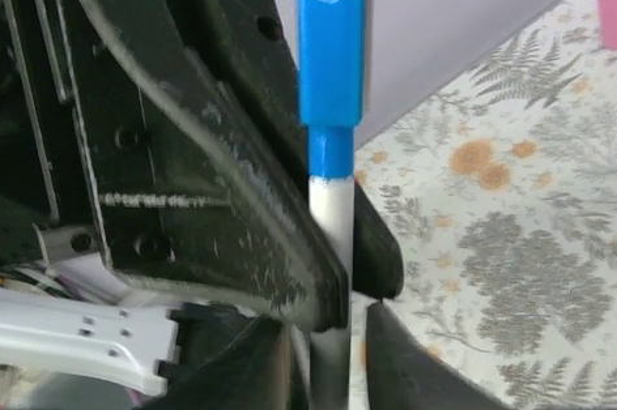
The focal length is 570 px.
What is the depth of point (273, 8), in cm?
15.4
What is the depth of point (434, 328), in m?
0.506
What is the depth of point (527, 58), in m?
0.604
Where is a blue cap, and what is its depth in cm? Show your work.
Position in the image: (332, 5)
Edge pixels: (300, 55), (367, 57)
Apparent size = sqrt((367 - 300)^2 + (57 - 55)^2) = 67 px
True size ≈ 1.2 cm
Depth = focal length * true size / apparent size = 570 * 1.2 / 67 = 10.2 cm
